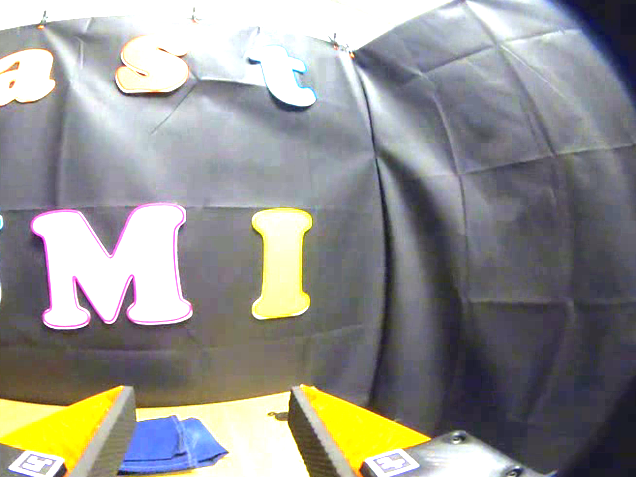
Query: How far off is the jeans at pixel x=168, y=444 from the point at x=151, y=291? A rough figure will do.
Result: Around 41 cm
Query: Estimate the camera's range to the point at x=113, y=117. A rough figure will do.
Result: Around 62 cm
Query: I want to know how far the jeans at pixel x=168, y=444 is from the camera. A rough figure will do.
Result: Around 47 cm
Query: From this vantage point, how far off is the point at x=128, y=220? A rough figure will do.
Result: Around 60 cm
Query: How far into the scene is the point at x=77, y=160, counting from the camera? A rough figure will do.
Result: Around 55 cm
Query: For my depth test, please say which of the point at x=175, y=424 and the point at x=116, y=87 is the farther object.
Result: The point at x=116, y=87
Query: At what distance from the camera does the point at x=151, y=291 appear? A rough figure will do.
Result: Around 62 cm
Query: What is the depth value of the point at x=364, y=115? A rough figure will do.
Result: Around 115 cm
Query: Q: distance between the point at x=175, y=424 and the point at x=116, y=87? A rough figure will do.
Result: Around 102 cm
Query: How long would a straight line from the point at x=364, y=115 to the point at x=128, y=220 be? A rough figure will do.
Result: Around 97 cm
